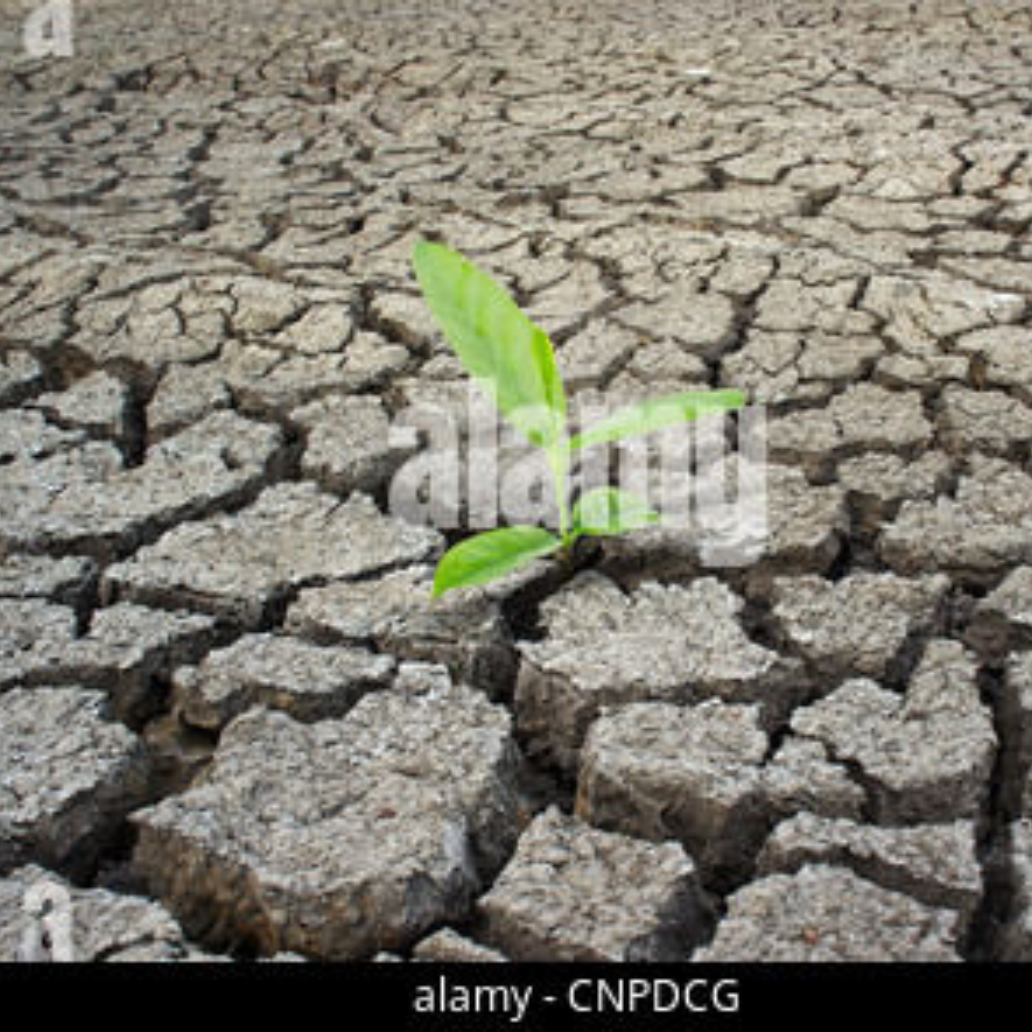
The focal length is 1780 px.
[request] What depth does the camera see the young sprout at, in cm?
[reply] Close to 74 centimetres.
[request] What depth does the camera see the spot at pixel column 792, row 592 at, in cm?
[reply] Close to 73 centimetres.
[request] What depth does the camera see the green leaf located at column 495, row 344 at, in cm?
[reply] Close to 74 centimetres.
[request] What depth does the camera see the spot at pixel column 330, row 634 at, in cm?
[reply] Close to 72 centimetres.
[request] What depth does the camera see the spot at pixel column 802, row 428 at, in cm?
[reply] Close to 85 centimetres.
